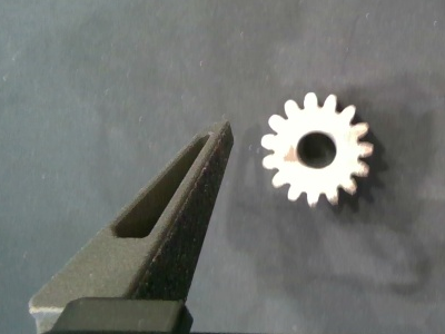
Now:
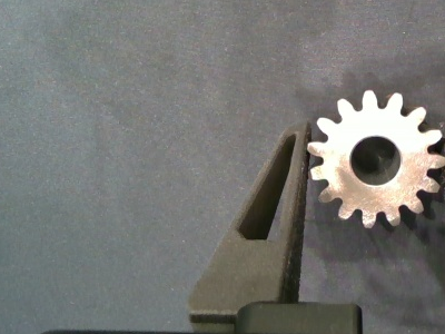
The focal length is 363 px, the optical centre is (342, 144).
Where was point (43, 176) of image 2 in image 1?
[39, 173]
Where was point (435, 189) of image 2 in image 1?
[364, 173]
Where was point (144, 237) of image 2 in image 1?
hidden
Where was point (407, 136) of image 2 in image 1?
[341, 129]
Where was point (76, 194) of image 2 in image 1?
[68, 188]
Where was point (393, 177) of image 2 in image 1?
[330, 163]
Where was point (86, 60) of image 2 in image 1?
[80, 73]
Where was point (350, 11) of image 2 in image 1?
[303, 32]
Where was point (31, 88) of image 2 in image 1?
[31, 97]
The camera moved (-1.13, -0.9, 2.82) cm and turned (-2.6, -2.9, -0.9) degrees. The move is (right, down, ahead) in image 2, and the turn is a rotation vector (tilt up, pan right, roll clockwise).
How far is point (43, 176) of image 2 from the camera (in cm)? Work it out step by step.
Same point in image 1: (39, 173)
Lens distortion: small
With the camera's turn undone = (39, 173) rotated by (2.6, 2.9, 0.9) degrees = (69, 151)
Parallax in x = 69 - 43 = 26 px
Pixels from centre = 69 - 342 = -273 px
Depth = (focal length × move right - pixels from centre × move ahead) / parallax = (363 × (-1.13) - (-273) × 2.82) / 26 = (-410.19 - (-769.86)) / 26 = 359.67 / 26 = 13.8 cm
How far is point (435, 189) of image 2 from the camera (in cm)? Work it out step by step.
Same point in image 1: (364, 173)
Lens distortion: small
With the camera's turn undone = (364, 173) rotated by (2.6, 2.9, 0.9) degrees = (382, 157)
Parallax in x = 382 - 435 = -53 px
Pixels from centre = 382 - 342 = 40 px
Depth = (focal length × move right - pixels from centre × move ahead) / parallax = (363 × (-1.13) - 40 × 2.82) / (-53) = (-410.19 - 112.8) / (-53) = -522.99 / (-53) = 9.9 cm
